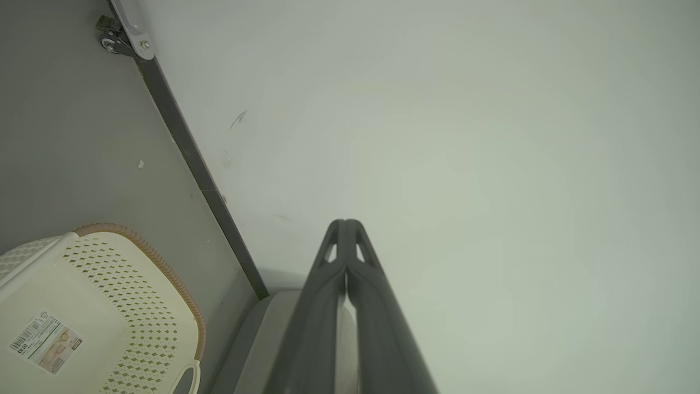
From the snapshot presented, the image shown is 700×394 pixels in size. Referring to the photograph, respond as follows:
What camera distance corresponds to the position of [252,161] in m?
0.641

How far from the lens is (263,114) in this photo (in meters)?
0.572

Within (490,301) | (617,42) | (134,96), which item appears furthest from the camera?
(490,301)

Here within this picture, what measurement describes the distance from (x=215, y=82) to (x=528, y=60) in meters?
0.595

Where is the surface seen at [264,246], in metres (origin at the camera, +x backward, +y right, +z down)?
(-0.802, -0.258, 0.166)

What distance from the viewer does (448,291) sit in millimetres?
744

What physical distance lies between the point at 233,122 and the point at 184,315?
392 millimetres

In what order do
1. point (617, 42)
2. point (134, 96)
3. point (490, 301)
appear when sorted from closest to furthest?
point (617, 42), point (134, 96), point (490, 301)

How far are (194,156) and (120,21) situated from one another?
29.5cm

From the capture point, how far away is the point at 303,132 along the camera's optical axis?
0.587 meters

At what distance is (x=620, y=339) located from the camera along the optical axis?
2.416ft

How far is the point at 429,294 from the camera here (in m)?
0.761

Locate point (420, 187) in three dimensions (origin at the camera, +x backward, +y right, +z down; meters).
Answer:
(-0.629, 0.165, -0.009)

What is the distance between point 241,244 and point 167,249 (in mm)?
232

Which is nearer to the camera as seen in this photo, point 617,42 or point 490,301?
point 617,42

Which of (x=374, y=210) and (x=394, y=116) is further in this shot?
(x=374, y=210)

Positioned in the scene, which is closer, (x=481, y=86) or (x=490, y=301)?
(x=481, y=86)

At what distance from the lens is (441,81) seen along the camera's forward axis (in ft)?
1.637

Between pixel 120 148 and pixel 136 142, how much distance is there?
4.0 centimetres

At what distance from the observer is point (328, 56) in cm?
49.5

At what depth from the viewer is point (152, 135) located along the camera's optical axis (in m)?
0.568

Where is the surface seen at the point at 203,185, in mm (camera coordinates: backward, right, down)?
(-690, -381, -16)

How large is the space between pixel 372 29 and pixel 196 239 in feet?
2.079
